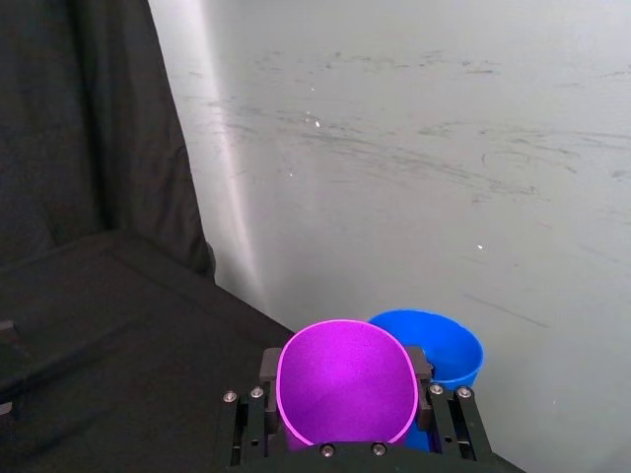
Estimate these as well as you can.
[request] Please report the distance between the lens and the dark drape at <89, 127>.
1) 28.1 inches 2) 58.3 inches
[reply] 1
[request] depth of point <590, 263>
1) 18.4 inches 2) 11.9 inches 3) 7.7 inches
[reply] 1
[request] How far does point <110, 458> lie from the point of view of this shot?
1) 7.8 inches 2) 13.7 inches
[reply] 2
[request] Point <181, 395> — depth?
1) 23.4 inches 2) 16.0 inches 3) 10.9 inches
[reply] 2
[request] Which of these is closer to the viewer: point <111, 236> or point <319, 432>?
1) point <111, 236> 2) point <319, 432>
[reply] 2
